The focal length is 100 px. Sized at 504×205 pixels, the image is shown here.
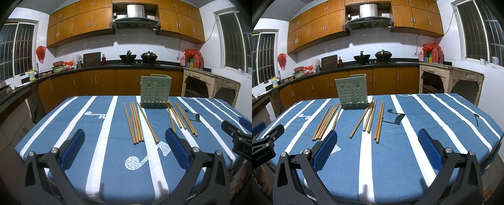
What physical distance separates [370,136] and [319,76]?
5.560ft

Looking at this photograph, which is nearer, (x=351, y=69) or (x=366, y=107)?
(x=366, y=107)

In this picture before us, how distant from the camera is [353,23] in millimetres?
1272

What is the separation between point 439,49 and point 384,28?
129.3 cm

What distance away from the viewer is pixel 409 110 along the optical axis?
1.305 ft

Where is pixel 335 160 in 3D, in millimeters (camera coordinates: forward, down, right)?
(192, 143, -104)

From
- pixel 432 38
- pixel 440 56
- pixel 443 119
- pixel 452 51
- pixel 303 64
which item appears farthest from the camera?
pixel 303 64

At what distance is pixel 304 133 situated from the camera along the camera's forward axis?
0.894 ft

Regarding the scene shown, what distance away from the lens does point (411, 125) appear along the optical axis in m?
0.307

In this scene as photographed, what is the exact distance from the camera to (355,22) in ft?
4.125

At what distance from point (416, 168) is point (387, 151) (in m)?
0.085

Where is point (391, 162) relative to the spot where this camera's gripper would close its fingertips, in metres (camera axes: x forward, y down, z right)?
(0.060, 0.099, 0.030)

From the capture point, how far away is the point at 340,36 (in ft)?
5.303

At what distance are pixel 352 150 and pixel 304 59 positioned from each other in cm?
277.2

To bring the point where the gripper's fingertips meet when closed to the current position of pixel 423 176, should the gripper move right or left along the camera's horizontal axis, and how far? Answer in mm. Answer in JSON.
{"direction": "right", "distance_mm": 93}

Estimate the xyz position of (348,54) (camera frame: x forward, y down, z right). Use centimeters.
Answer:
(188.3, -104.3, -65.5)

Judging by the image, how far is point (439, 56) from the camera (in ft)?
5.157

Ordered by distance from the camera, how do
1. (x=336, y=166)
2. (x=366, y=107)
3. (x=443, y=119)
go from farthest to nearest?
1. (x=366, y=107)
2. (x=443, y=119)
3. (x=336, y=166)

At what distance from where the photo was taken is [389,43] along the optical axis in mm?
1812

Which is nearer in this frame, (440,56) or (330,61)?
(440,56)

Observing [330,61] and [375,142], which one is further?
[330,61]

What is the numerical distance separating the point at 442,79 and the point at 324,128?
109.6 cm

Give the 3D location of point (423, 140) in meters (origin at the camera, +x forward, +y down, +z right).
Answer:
(0.093, 0.042, 0.050)

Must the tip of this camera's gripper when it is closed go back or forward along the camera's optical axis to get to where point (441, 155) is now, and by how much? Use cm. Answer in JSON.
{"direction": "back", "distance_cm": 7.2}

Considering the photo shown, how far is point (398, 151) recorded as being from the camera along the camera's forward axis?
21.7 cm

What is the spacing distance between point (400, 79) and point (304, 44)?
2177 mm

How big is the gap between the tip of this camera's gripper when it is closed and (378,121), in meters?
0.209
